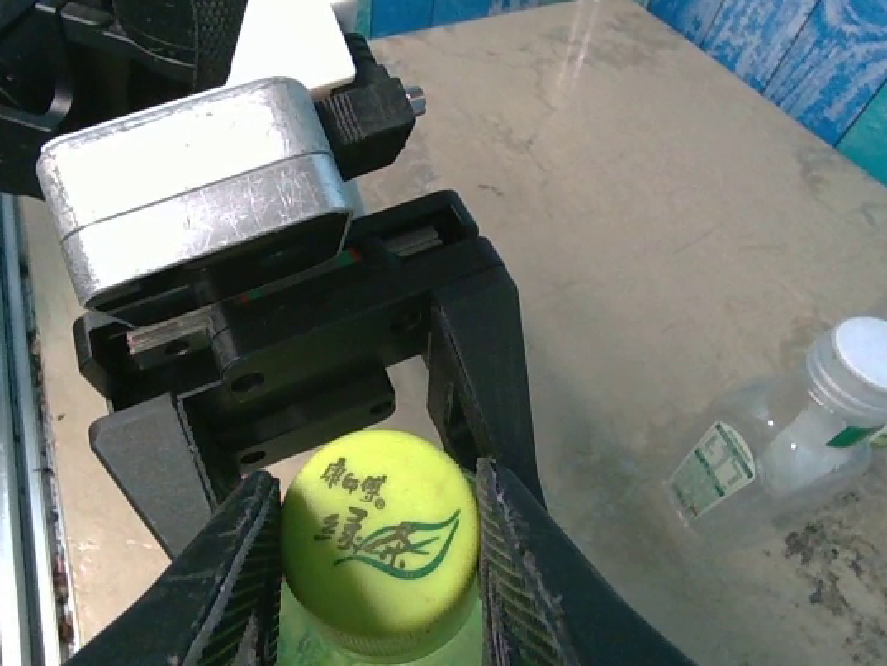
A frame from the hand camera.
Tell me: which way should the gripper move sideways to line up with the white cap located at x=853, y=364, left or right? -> right
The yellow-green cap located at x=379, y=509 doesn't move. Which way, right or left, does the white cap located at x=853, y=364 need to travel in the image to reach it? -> left
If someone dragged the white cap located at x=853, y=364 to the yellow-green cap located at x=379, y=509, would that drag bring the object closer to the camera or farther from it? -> closer
